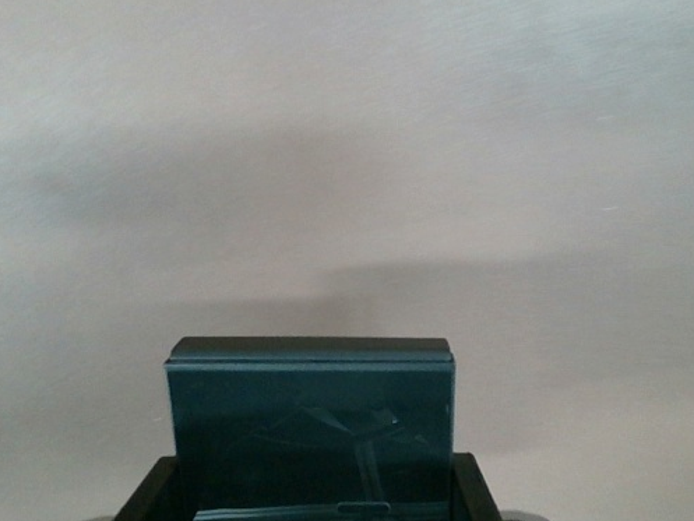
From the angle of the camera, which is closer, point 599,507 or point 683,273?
point 683,273

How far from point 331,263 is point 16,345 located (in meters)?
0.13

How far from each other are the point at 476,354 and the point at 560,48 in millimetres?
115

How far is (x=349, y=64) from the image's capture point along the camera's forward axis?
0.18 m

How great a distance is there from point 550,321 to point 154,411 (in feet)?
0.53

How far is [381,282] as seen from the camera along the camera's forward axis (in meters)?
0.20

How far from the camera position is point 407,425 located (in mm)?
126

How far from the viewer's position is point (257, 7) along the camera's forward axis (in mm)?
179

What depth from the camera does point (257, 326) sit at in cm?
21.0

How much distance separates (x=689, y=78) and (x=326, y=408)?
0.17 metres

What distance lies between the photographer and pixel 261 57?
18.4cm

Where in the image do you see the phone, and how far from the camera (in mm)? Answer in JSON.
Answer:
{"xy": [310, 463], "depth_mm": 128}

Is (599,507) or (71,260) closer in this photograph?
(71,260)

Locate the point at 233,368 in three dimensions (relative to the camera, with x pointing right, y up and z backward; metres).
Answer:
(-0.026, -0.025, -0.124)

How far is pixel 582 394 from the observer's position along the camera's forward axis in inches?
8.56

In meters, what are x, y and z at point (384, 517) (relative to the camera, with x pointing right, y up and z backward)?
(0.009, -0.063, -0.131)

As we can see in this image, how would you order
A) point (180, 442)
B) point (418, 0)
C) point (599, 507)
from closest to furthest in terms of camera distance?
point (180, 442)
point (418, 0)
point (599, 507)

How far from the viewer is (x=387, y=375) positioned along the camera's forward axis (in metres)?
0.12
